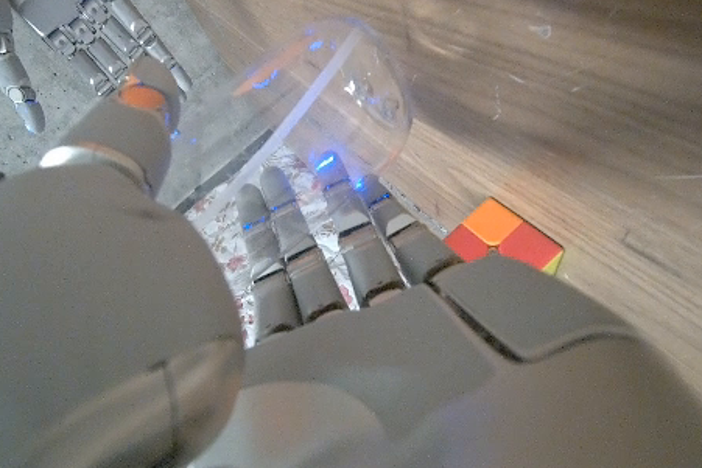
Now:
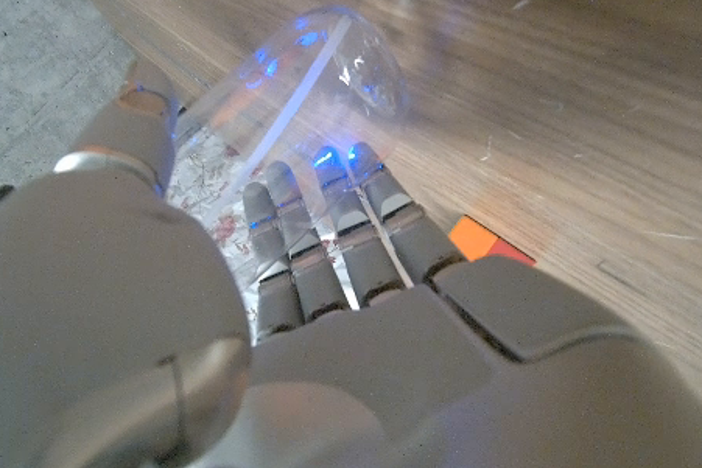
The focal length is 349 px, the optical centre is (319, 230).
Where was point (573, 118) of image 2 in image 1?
[564, 44]
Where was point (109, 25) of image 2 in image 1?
[215, 51]
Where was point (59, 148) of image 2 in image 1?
hidden
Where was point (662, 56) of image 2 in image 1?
out of view
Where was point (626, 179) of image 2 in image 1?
[626, 109]
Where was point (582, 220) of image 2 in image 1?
[597, 177]
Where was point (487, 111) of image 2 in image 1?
[491, 57]
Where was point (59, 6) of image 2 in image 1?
[179, 34]
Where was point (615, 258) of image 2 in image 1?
[639, 226]
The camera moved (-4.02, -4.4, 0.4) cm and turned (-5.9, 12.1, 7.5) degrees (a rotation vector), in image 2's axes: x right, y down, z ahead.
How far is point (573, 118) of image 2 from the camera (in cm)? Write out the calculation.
Same point in image 1: (564, 44)
Lens distortion: small, but non-square pixels can throw off triangulation
Depth ≈ 12.1 cm
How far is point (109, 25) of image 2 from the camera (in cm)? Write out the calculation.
Same point in image 1: (215, 51)
Lens distortion: small, but non-square pixels can throw off triangulation
Depth ≈ 72.1 cm
